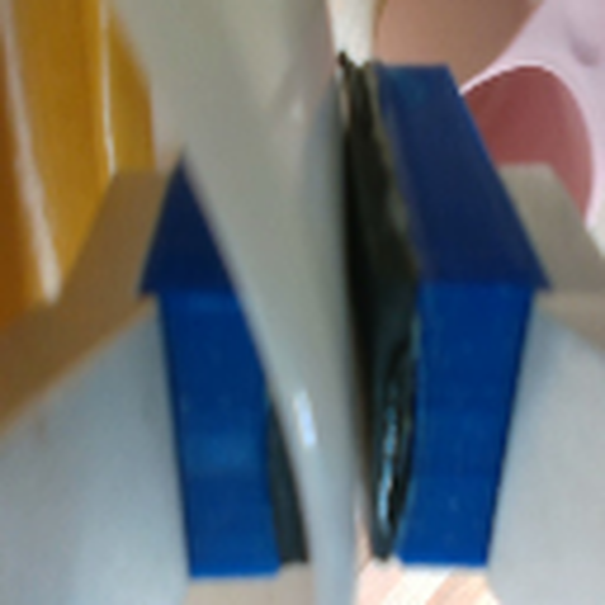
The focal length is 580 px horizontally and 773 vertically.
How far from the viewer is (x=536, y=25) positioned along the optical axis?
203 millimetres

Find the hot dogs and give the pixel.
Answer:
(44,167)

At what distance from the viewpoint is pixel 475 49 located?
21.5cm
